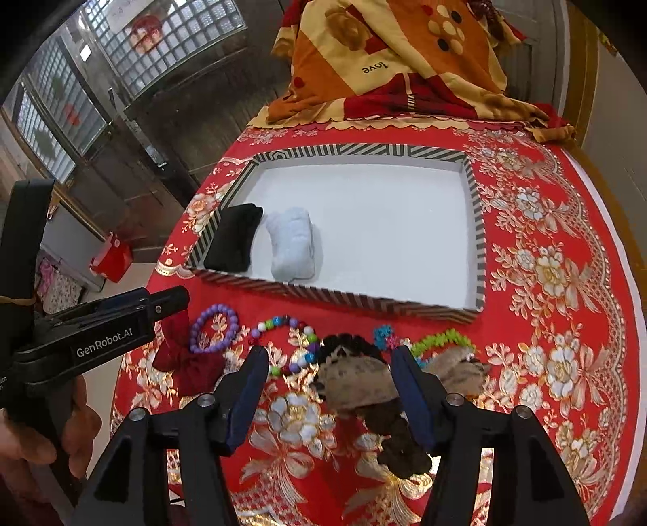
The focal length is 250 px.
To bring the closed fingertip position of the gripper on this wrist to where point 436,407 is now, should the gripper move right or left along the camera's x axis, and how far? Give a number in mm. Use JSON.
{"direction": "right", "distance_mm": 34}

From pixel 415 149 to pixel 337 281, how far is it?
0.692ft

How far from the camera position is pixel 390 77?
0.387 metres

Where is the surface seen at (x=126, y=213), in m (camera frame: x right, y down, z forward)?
(-1.484, -0.542, 1.350)

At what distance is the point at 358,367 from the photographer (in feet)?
0.589

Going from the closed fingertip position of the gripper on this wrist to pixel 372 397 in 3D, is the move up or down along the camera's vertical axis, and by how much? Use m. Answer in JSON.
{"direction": "down", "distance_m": 0.040}

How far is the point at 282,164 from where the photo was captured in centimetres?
37.2

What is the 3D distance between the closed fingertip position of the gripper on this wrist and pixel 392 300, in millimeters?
85

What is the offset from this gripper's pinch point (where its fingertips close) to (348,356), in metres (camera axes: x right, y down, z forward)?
(0.017, 0.020, 0.067)

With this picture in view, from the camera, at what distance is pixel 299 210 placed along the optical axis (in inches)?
10.28

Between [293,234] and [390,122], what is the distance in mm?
329

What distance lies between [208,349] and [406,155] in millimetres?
351

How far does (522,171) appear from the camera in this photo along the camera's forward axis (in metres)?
0.268

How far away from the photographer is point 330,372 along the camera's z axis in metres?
0.187

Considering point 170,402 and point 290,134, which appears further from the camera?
point 290,134

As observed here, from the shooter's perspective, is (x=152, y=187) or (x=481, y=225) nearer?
(x=481, y=225)

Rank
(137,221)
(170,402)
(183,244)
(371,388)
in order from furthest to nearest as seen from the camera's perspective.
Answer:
1. (137,221)
2. (183,244)
3. (170,402)
4. (371,388)

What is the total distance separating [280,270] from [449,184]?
24.1 cm

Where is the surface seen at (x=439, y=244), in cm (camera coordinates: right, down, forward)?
(12.1, -4.5, 24.4)

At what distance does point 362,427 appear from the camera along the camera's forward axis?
0.607 ft

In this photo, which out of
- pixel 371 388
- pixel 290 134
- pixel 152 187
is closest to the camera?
pixel 371 388

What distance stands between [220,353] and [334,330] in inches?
4.93

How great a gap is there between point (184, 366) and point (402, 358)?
23.7 centimetres

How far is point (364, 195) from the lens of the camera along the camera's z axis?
0.989 feet

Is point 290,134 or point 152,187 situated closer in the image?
point 290,134

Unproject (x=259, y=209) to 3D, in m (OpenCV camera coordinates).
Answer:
(-0.090, -0.104, 0.317)

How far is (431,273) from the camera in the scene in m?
0.232
